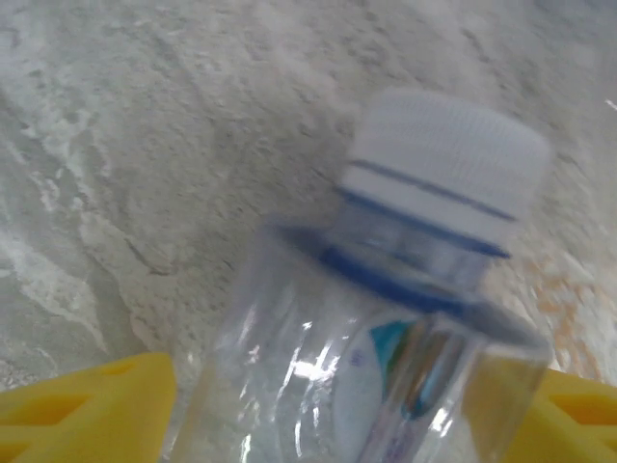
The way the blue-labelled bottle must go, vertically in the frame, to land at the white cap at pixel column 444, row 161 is up.
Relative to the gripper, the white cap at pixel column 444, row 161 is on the right.
